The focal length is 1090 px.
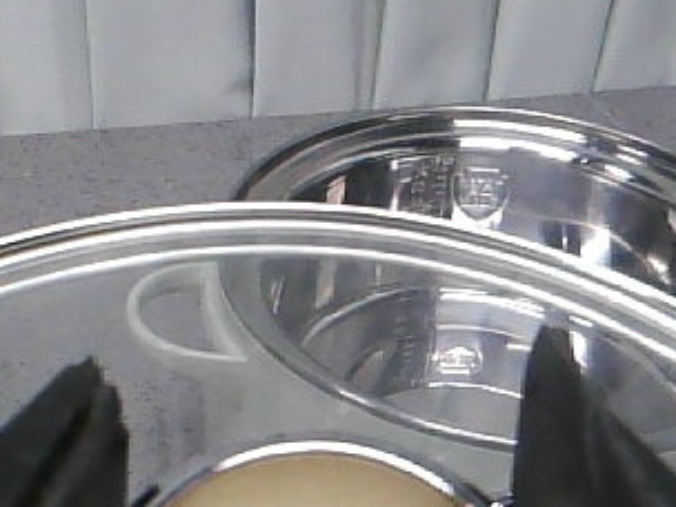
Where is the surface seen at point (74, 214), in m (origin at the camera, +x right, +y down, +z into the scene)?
(-0.167, -0.025, 0.690)

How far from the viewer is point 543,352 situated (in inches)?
4.95

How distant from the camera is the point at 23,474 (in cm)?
9.3

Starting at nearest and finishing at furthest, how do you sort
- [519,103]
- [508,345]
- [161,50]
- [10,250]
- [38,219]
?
1. [10,250]
2. [508,345]
3. [38,219]
4. [161,50]
5. [519,103]

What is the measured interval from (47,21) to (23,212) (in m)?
0.135

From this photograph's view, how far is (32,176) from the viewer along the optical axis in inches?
28.64

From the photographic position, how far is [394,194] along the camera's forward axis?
0.519 meters

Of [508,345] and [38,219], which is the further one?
[38,219]

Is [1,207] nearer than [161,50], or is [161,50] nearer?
[1,207]

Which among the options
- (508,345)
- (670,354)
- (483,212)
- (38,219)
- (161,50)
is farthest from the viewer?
(161,50)

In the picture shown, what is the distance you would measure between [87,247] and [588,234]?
1.050 feet

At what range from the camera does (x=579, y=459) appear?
4.18 inches

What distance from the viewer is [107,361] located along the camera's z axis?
517mm

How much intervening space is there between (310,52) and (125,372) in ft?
1.164

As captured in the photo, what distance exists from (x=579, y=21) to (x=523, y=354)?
426 mm

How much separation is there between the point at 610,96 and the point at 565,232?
1.257ft

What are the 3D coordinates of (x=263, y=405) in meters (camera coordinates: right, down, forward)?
(-0.028, 0.057, 0.411)

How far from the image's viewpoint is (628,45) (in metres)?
0.869

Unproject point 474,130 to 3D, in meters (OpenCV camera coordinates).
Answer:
(0.066, -0.059, 0.522)

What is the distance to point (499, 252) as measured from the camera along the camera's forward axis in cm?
24.5

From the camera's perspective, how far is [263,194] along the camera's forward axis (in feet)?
1.531

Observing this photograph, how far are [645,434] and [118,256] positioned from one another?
0.565 ft
